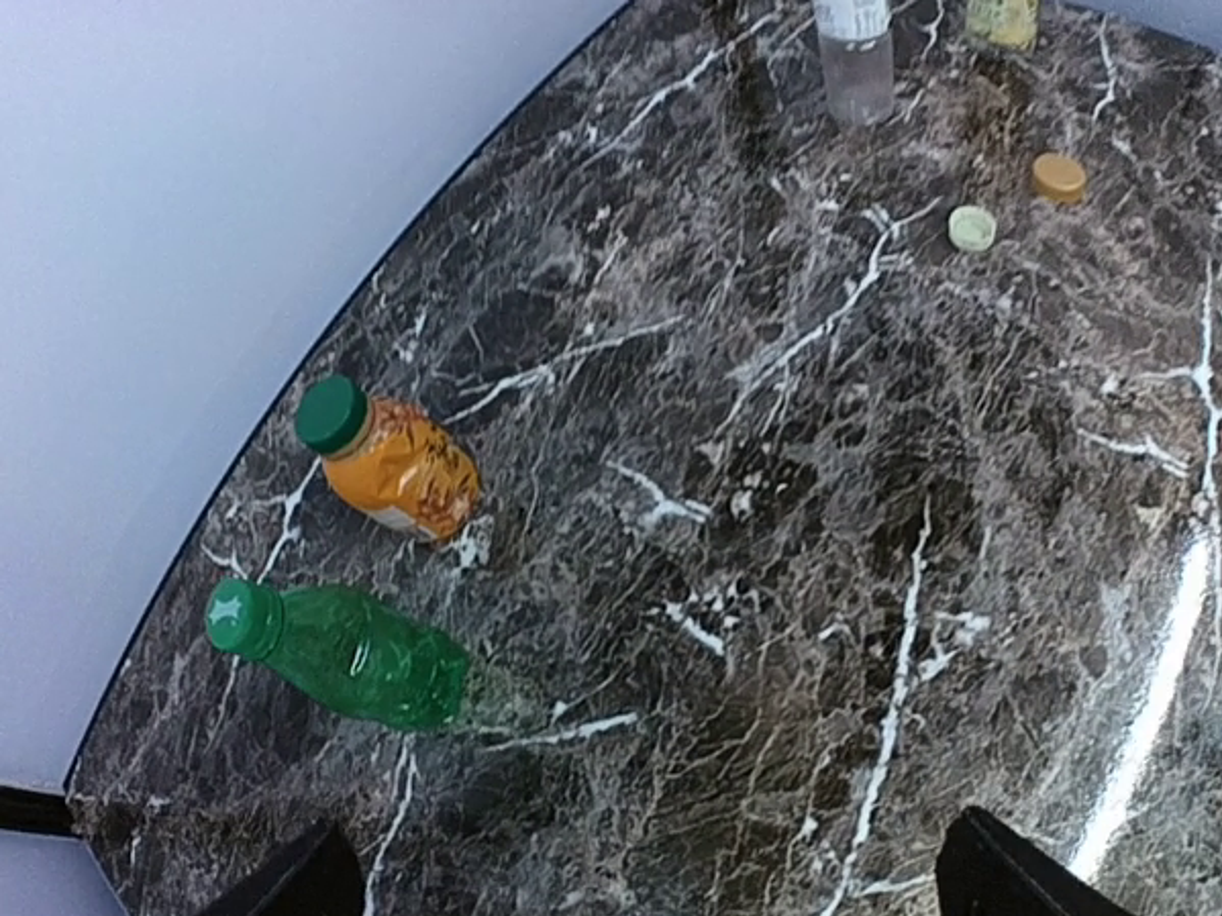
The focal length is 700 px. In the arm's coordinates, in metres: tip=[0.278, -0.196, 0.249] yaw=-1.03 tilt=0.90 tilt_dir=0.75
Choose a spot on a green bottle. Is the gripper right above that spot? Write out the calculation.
Green bottle: pixel (360, 657)
Spot straight below the gripper: (783, 822)
Error right in the picture ≈ -0.167 m
Error up in the picture ≈ 0.069 m
Picture right, in the arm's axes = (cos(yaw), sin(yaw)) = (cos(-1.03), sin(-1.03)) = (0.515, -0.857)
Picture up, in the arm's axes = (-sin(yaw), cos(yaw)) = (0.857, 0.515)
Move = error right · picture right + error up · picture up = -0.167 · (0.515, -0.857) + 0.069 · (0.857, 0.515) = (-0.027, 0.179) m
New position = tip + move = (0.278, -0.196) + (-0.027, 0.179) = (0.251, -0.017) m
Length of the move = √((-0.027)² + 0.179²) = 0.181 m
Lined up (within 0.02 m)? 0.181 ≥ 0.02, so no
